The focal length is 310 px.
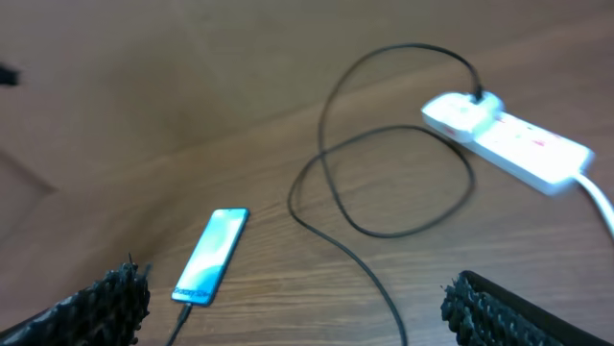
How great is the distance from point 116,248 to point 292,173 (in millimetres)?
377

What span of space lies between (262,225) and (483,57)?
475 millimetres

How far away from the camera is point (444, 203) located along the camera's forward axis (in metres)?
0.38

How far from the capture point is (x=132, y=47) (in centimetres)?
60.8

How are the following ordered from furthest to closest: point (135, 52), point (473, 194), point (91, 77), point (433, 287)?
point (91, 77), point (135, 52), point (473, 194), point (433, 287)

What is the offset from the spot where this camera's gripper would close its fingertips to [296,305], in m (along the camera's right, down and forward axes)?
(-0.009, 0.123, 0.272)

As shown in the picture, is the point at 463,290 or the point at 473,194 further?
the point at 473,194

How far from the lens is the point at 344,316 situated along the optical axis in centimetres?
33.5

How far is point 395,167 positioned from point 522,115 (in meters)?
0.18

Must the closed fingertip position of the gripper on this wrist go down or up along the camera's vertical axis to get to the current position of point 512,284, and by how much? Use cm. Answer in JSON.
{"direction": "down", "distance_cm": 7.2}

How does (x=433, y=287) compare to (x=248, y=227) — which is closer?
(x=433, y=287)

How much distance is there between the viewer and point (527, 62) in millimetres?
485

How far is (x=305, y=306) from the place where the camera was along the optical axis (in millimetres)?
362

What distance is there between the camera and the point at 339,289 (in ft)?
1.18

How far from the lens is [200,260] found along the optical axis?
1.545 ft

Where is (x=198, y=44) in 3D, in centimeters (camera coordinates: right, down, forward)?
(-20.4, -24.3, 59.5)

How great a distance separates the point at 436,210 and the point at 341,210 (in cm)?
12.4

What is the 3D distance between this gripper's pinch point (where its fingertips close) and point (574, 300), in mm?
297

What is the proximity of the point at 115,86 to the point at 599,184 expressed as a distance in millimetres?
820

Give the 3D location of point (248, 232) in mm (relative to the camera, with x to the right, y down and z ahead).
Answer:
(-85, 93, 481)

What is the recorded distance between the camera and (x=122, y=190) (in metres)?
0.76

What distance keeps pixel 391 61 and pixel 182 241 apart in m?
0.50

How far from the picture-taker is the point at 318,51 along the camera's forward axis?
1.925 feet

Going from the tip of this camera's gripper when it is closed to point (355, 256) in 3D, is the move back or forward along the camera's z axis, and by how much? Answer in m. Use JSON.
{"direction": "forward", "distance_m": 0.263}

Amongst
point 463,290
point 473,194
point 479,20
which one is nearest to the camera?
point 463,290

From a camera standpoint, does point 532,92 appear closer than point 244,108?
Yes

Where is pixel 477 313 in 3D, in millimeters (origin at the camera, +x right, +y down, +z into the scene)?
(47, 38, 84)
